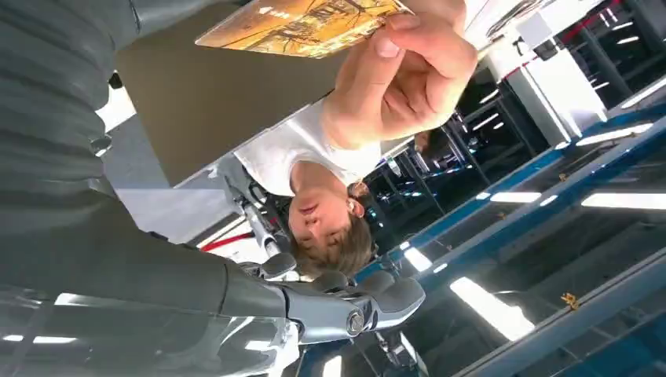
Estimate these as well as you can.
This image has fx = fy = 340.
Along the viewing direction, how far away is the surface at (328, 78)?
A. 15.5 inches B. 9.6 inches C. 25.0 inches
A. 15.5 inches

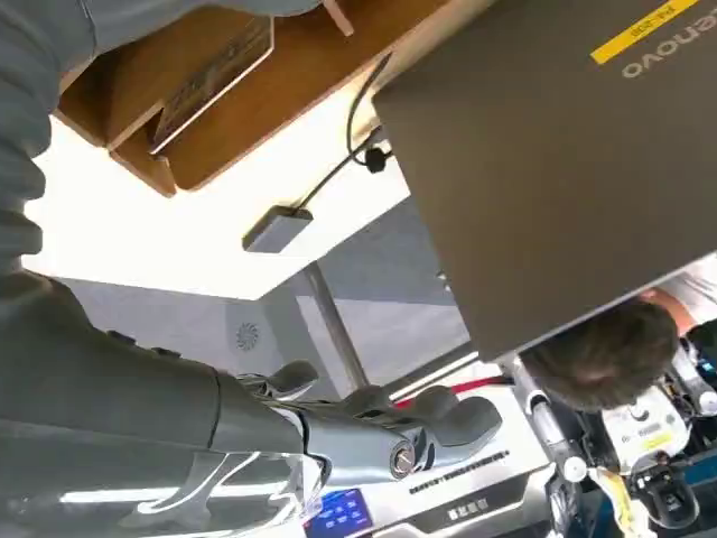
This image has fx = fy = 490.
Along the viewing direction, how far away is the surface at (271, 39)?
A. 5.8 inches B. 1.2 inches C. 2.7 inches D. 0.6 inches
A. 5.8 inches

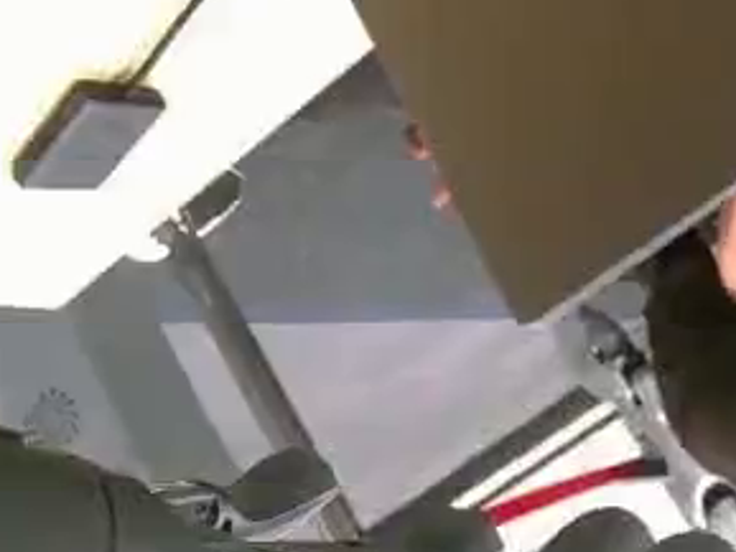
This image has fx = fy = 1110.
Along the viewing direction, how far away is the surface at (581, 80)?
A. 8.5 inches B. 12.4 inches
B. 12.4 inches

